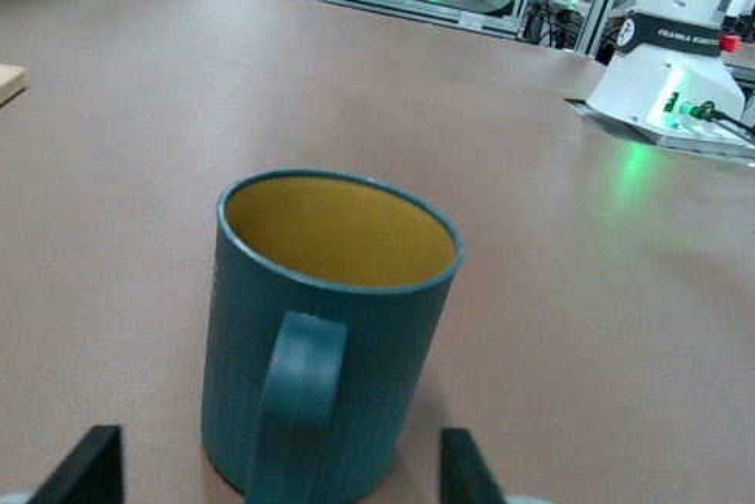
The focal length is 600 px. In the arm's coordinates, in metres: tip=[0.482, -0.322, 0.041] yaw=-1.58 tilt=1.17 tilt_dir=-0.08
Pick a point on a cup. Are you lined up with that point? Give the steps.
Cup: pixel (337, 266)
Going straight down, the gripper lands at: (282, 441)
Offset right in the image ~ 0.018 m
Offset up in the image ~ 0.090 m
Image right, in the arm's axes = (cos(yaw), sin(yaw)) = (cos(-1.58), sin(-1.58)) = (-0.009, -1.000)
Image up, in the arm's axes = (-sin(yaw), cos(yaw)) = (1.000, -0.009)
Move = offset right * image right + offset up * image up = 0.018 * (-0.009, -1.000) + 0.090 * (1.000, -0.009) = (0.090, -0.019) m
Target = tip + move = (0.482, -0.322) + (0.090, -0.019) = (0.572, -0.341) m
Distance to move = sqrt(0.090**2 + (-0.019)**2) = 0.092 m
Lined up (within 0.02 m)? 0.092 >= 0.02, so no
